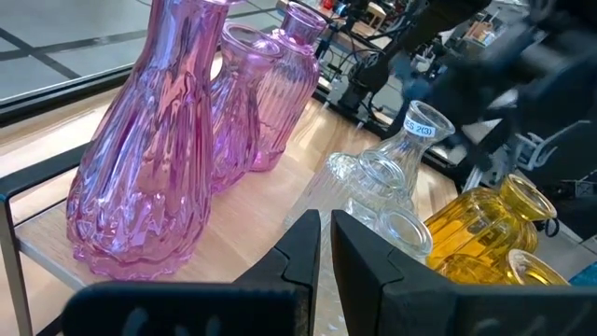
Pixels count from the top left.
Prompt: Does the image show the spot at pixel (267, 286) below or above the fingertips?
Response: below

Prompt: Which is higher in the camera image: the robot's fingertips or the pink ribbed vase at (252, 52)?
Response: the pink ribbed vase at (252, 52)

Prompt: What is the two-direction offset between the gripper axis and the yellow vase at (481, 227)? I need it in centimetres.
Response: 10.8 centimetres to the right; 4.6 centimetres down

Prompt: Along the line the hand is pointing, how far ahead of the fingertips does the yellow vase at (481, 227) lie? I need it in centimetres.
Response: 7.5 centimetres

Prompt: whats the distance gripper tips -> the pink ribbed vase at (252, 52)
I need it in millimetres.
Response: 111 millimetres

